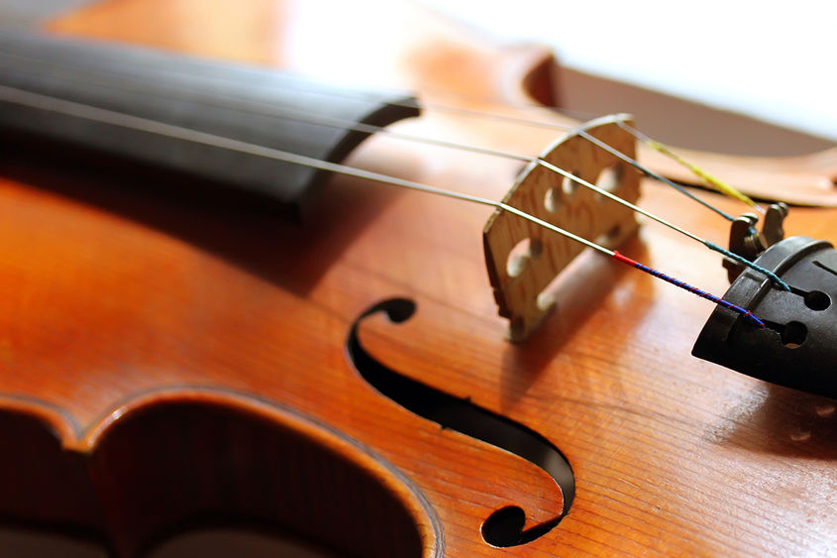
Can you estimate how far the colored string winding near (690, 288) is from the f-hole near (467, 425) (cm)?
4.7 cm.

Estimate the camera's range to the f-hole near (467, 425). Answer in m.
0.234 m.

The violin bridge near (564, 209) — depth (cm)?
24.8 cm.

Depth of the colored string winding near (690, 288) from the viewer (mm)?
216 mm.

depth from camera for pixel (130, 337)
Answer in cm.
27.1 cm.

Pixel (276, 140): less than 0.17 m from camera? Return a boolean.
False

